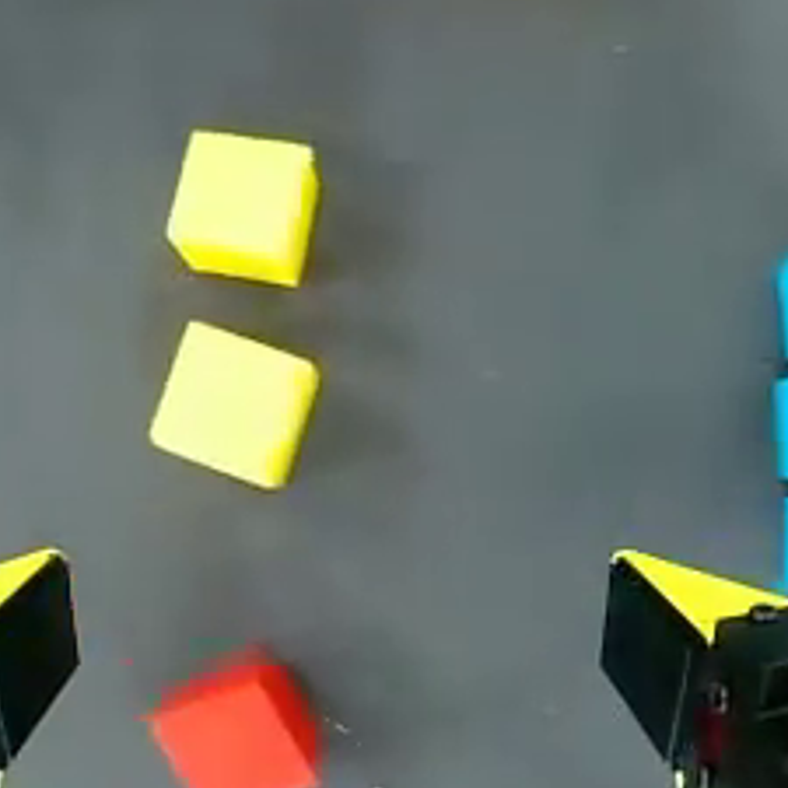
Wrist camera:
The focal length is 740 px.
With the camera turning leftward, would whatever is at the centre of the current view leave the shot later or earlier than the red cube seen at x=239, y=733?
earlier
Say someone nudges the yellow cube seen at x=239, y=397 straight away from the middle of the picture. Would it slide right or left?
left
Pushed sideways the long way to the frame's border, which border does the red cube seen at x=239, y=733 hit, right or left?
right
